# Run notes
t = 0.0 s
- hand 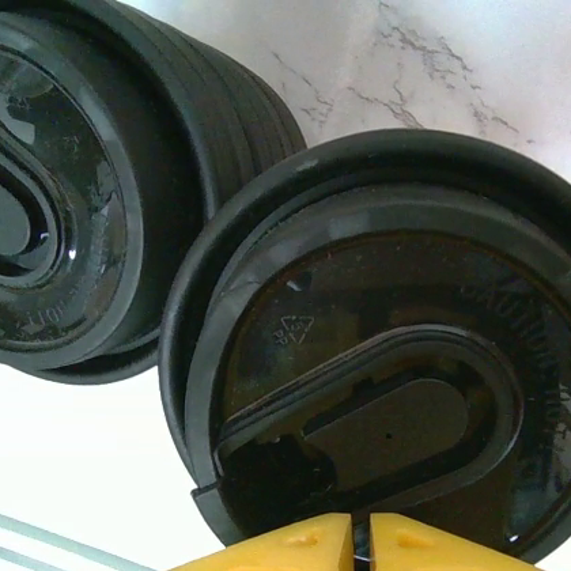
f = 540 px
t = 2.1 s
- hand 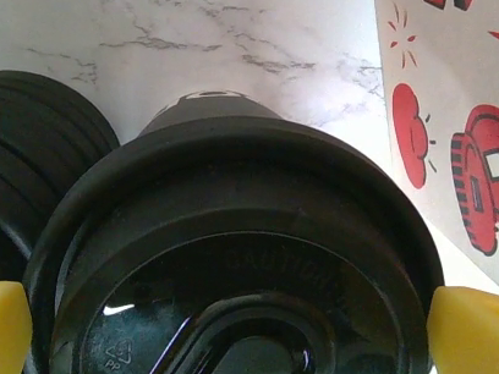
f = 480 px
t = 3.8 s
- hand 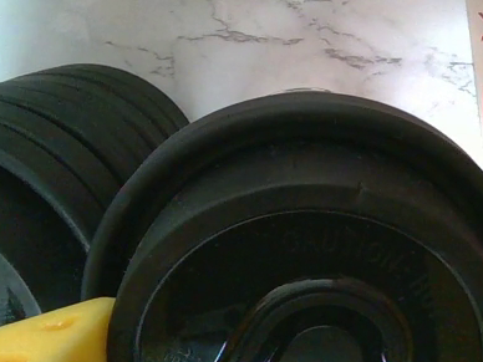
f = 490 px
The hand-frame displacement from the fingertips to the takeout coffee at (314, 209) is 0.1cm right, 3.2cm up and 0.9cm back.
